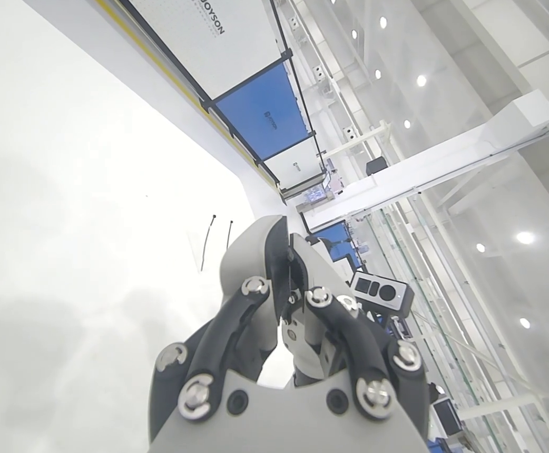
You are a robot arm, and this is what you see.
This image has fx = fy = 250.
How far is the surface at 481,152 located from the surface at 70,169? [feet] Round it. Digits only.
12
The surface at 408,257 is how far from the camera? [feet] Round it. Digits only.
16
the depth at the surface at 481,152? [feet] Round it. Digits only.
8
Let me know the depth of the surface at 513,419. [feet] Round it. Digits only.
11
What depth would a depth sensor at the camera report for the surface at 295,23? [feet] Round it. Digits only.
17
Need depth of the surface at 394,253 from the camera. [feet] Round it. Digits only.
17
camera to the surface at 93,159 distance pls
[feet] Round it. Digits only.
1
